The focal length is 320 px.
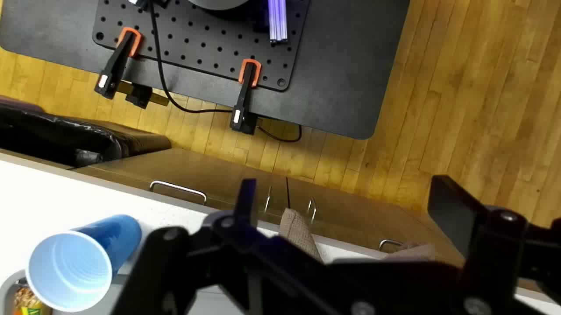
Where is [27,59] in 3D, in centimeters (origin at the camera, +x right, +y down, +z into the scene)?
(-96.2, -37.2, 121.3)

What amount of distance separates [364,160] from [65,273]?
1.105 meters

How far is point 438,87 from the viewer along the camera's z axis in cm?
130.5

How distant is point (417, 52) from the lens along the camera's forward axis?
129.1cm

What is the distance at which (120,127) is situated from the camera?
111.4 centimetres

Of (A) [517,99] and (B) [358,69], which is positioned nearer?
(B) [358,69]

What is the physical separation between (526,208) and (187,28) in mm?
1531

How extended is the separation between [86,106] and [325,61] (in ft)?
3.677

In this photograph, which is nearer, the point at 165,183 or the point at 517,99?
the point at 165,183

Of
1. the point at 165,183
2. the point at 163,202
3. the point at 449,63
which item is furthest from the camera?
the point at 449,63

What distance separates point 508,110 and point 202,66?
4.463 feet

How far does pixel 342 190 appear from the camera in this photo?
1314mm

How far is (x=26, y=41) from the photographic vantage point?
477 mm

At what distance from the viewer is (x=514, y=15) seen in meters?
1.311

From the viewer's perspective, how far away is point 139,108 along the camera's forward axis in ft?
4.091

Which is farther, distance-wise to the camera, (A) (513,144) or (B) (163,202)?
(A) (513,144)

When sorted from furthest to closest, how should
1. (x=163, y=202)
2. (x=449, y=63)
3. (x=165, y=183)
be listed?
(x=449, y=63) → (x=165, y=183) → (x=163, y=202)

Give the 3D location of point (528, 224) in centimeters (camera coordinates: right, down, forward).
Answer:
(8.9, 2.4, 11.7)

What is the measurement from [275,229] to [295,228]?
0.099ft

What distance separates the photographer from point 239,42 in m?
0.467

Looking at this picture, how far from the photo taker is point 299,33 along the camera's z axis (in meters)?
0.470

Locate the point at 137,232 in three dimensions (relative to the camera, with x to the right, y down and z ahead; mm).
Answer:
(-201, 105, 447)

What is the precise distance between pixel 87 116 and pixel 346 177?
3.441 ft
